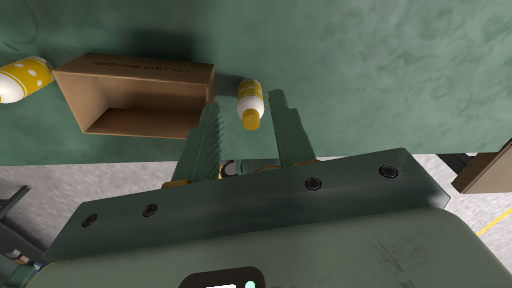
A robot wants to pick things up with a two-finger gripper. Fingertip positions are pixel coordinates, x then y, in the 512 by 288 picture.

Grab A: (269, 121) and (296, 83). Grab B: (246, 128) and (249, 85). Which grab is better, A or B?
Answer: B

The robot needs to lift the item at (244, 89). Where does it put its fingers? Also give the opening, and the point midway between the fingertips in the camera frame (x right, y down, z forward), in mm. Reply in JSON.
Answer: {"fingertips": [[227, 107], [273, 111]], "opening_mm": 63, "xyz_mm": [-7, -47, 286]}

